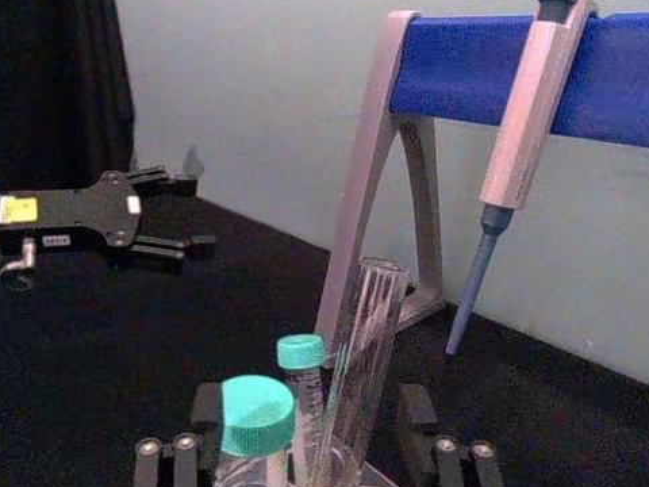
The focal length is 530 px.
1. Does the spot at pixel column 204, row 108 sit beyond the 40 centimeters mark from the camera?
Yes.
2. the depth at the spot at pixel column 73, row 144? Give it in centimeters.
96.4 centimeters or so.
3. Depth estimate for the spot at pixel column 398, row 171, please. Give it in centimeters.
56.8 centimeters.
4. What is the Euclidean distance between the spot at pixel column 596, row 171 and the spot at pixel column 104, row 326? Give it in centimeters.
Somewhere around 44.1 centimeters.
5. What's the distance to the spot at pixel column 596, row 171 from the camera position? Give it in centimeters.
It's roughly 42.7 centimeters from the lens.
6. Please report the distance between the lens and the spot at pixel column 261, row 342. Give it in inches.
18.5 inches.
